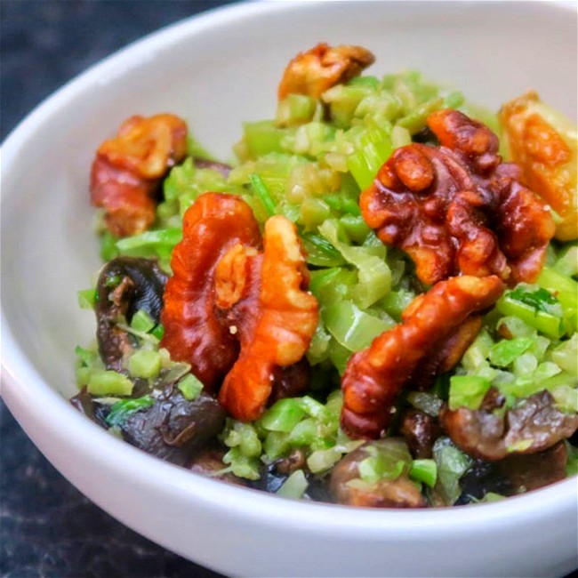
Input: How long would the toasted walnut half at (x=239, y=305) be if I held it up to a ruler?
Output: 29 millimeters.
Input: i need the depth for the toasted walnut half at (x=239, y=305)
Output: 171 millimeters.
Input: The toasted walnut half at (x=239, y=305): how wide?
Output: 20 millimeters.
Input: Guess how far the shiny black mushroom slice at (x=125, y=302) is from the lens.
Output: 183 millimeters.
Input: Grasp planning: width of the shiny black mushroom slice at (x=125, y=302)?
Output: 9 millimeters.
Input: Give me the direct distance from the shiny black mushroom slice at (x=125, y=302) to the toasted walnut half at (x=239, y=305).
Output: 21 millimeters.
